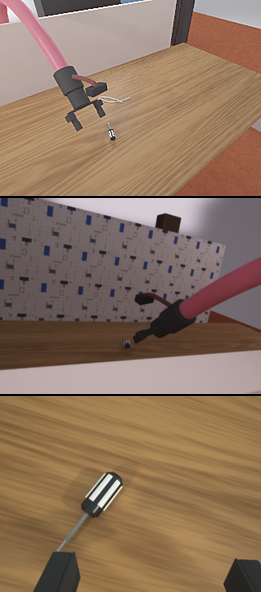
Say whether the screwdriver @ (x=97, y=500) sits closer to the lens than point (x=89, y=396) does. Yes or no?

Yes.

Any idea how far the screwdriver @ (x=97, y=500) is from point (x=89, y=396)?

4.6in.

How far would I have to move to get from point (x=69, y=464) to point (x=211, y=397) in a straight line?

7.0in.

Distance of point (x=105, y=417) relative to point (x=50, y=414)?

2.1in.

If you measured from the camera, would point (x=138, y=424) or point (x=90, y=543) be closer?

Point (x=90, y=543).

